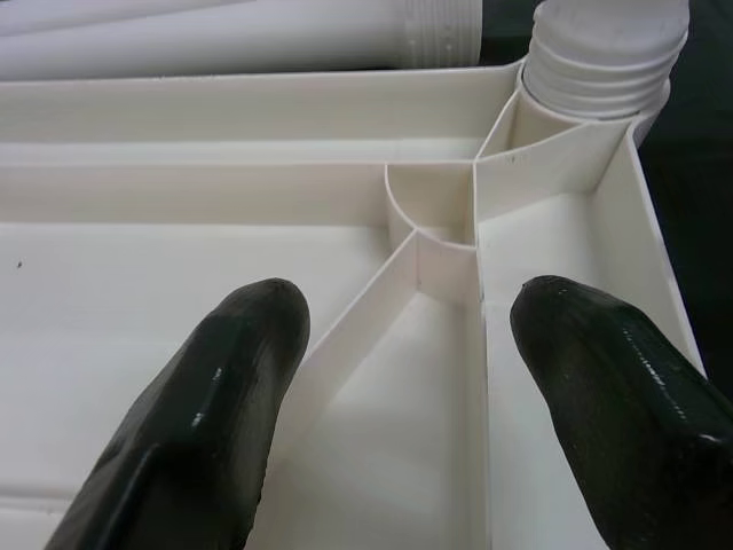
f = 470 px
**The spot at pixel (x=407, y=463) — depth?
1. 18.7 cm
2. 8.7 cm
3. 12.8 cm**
3

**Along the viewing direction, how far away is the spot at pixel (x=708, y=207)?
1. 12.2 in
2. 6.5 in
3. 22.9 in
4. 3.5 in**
2

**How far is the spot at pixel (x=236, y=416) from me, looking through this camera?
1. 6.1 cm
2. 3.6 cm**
1

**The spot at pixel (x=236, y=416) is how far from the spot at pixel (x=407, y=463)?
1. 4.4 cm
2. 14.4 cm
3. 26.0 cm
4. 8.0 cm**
4

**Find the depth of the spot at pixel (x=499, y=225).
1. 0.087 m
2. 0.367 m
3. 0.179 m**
3

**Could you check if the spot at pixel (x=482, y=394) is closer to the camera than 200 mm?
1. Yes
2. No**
1

